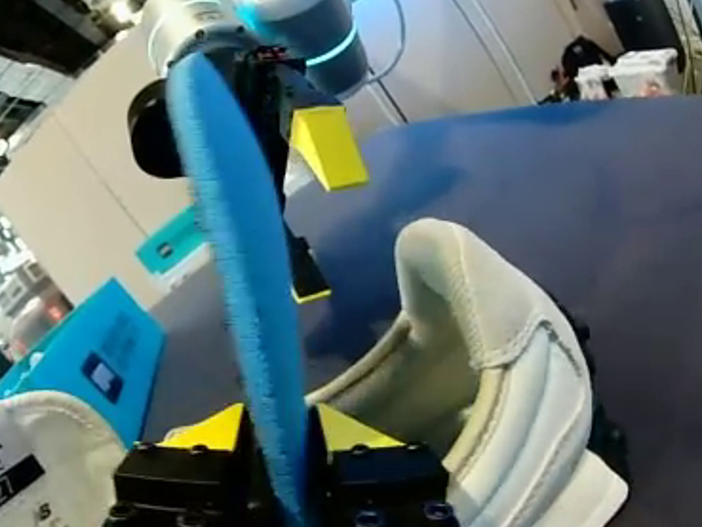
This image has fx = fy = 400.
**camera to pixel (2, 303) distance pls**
2.902m

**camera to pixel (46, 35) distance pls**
4.424m

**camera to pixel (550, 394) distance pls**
0.096m

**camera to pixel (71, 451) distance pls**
0.095m

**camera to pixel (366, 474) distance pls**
0.074m

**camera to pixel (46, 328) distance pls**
3.061m

